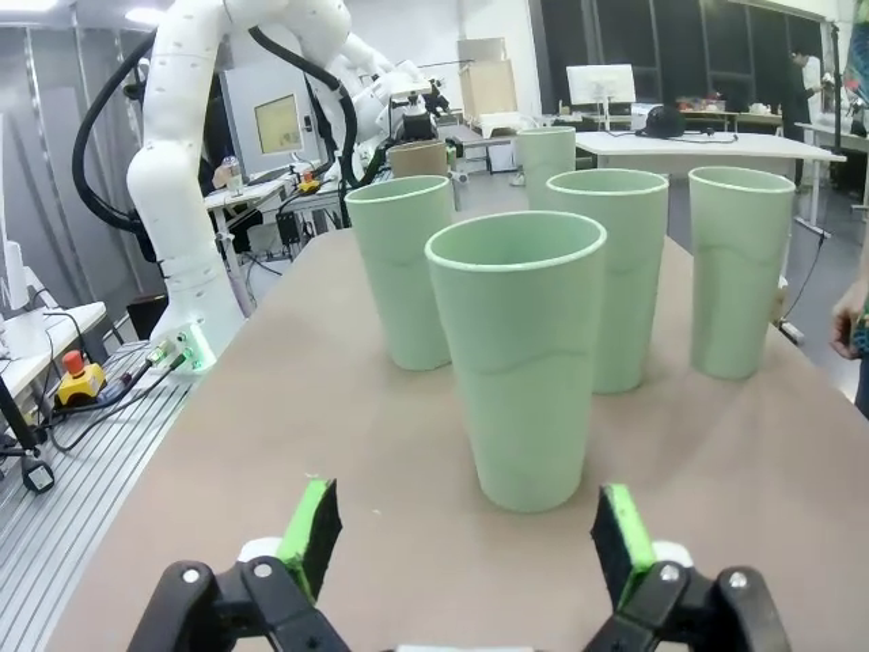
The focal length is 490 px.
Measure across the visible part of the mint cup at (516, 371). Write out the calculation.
True span ~ 17.6 cm
Endpoints: (516, 213), (516, 511)
Apparent span = 511 - 213 = 298 px
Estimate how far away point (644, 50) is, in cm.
481.6
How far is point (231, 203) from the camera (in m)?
2.271
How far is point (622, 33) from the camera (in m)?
4.741
